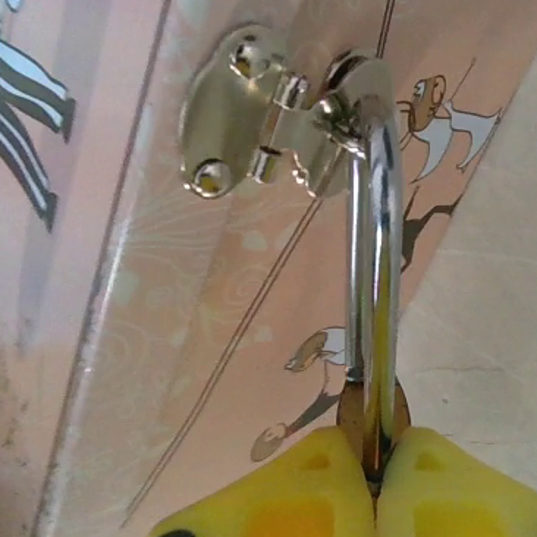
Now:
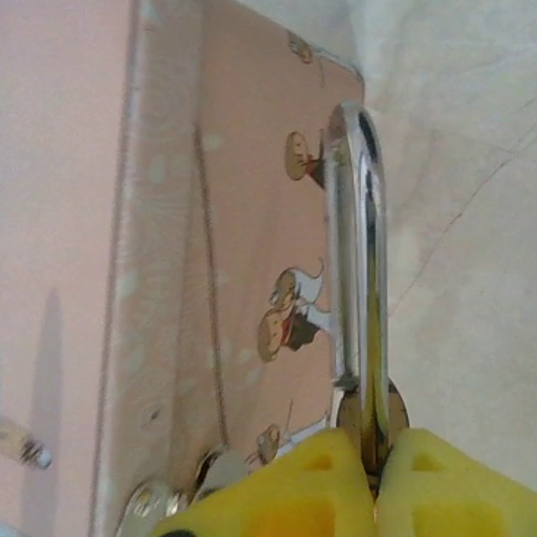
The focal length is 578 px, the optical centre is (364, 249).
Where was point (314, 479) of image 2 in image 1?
on the gripper
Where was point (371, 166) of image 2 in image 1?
moved
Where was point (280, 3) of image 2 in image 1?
out of view
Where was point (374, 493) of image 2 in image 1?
on the gripper
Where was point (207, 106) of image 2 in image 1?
out of view
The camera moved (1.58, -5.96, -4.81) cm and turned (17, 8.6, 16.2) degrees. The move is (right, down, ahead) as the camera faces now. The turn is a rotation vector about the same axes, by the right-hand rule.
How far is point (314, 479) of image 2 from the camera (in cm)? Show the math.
In image 1: it moves with the camera, so can't triangulate
Estimated depth: about 7.6 cm
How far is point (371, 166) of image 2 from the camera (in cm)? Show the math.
In image 1: it moved, so can't triangulate
Estimated depth: about 7.6 cm
